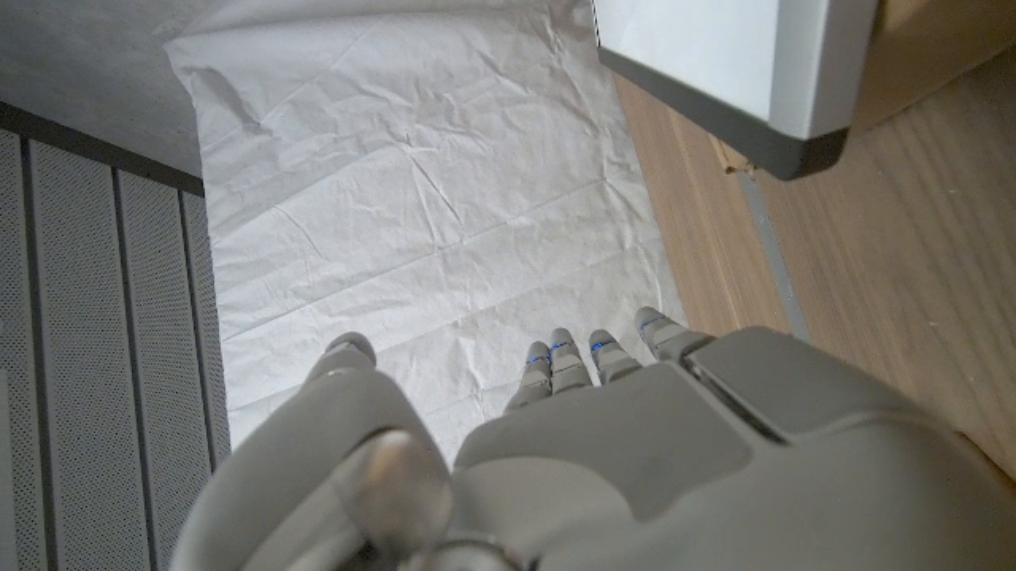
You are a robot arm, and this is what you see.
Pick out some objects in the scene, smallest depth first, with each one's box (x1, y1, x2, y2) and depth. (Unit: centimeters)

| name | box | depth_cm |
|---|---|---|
| white crumpled sheet | [167, 0, 683, 458] | 60.5 |
| grey perforated metal panel | [119, 171, 211, 568] | 113.1 |
| grey perforated metal panel | [181, 194, 230, 466] | 137.8 |

